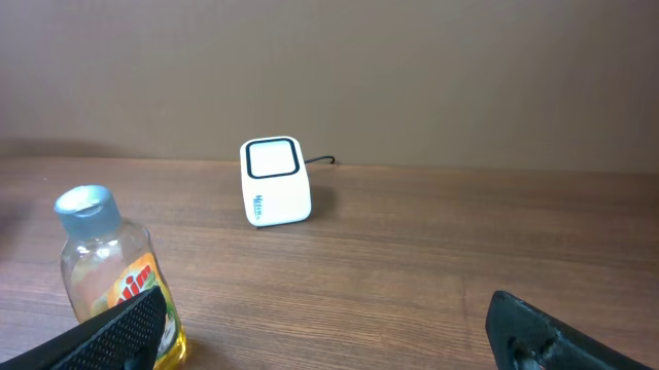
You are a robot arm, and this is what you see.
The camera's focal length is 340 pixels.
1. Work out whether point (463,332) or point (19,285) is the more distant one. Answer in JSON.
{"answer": "point (19,285)"}
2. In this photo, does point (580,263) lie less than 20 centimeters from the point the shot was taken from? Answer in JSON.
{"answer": false}
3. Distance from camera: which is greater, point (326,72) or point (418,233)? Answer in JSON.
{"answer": "point (326,72)"}
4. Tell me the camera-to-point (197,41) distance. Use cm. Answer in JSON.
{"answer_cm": 57.8}
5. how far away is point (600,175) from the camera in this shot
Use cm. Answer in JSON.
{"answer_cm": 55.1}
